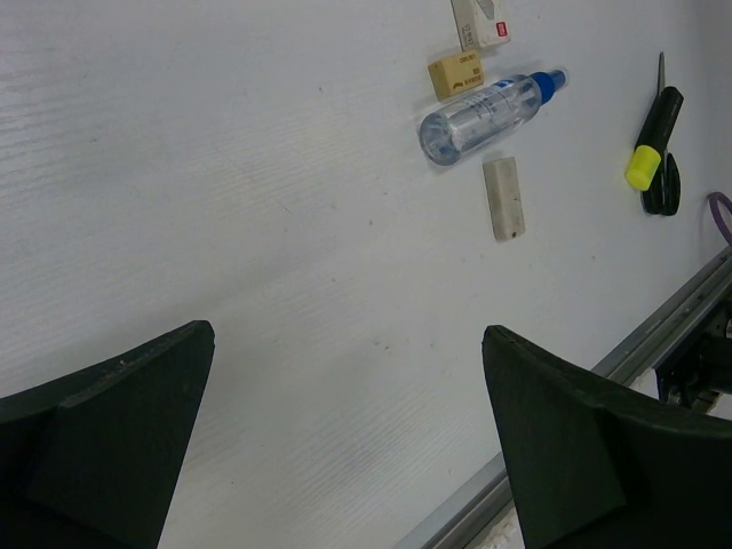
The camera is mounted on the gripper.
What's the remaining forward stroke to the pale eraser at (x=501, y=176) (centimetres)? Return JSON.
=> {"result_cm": 15.9}
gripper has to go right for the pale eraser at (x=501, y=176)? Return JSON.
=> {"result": true}
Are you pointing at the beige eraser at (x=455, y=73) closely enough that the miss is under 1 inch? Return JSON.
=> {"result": false}
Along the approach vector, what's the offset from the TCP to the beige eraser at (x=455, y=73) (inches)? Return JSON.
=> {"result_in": 7.2}
